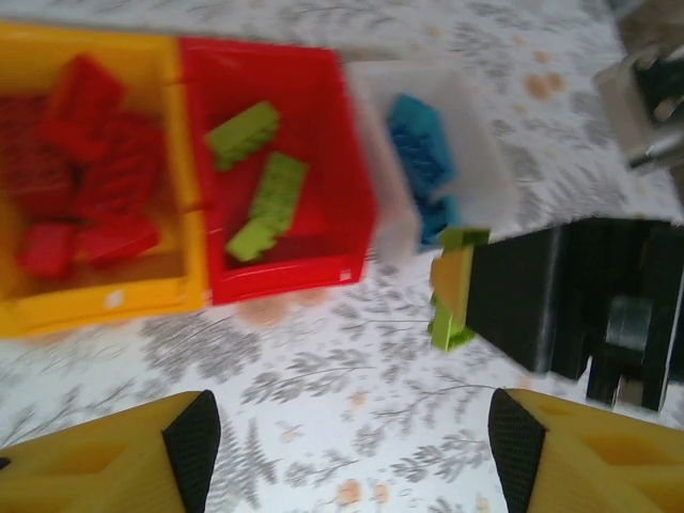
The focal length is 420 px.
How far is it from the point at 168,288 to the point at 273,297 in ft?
0.29

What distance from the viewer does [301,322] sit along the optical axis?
13.39 inches

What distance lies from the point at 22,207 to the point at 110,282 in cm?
7.0

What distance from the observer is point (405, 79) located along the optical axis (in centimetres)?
36.4

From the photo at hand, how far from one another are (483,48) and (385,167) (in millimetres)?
306

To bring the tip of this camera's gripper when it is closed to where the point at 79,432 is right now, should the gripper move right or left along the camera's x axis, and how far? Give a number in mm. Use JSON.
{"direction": "left", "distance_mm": 48}

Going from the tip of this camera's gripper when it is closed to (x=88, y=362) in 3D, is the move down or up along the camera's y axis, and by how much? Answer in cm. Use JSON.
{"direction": "down", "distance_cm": 3.7}

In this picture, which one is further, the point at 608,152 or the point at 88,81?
the point at 608,152

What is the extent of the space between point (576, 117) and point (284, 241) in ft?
1.45

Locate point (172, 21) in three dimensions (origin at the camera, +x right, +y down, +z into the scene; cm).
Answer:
(-15.4, -20.9, 36.6)

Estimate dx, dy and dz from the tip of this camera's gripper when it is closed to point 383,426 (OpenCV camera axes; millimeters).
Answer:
(29, 106, 249)

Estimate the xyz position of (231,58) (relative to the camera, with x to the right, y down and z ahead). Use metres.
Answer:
(-0.082, -0.142, 0.295)

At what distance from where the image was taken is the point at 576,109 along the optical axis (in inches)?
21.64

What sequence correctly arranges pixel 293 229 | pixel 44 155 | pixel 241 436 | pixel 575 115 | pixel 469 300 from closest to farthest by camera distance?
pixel 469 300
pixel 44 155
pixel 241 436
pixel 293 229
pixel 575 115

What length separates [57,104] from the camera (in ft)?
0.78

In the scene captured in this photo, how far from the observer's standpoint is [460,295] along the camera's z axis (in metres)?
0.18

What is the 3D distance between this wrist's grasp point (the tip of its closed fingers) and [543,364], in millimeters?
97

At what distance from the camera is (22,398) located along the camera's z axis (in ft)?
0.86

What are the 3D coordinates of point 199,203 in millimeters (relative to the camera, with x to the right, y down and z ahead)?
(-90, -33, 256)

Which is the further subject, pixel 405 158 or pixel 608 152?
pixel 608 152

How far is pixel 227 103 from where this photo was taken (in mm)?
343

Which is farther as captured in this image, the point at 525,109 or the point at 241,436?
the point at 525,109

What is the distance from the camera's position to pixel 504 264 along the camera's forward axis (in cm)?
16.5

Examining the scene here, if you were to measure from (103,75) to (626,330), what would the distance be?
31.7 centimetres

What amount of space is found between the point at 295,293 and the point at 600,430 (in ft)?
0.94

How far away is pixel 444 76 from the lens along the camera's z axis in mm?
378

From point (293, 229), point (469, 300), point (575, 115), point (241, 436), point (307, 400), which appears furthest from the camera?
point (575, 115)
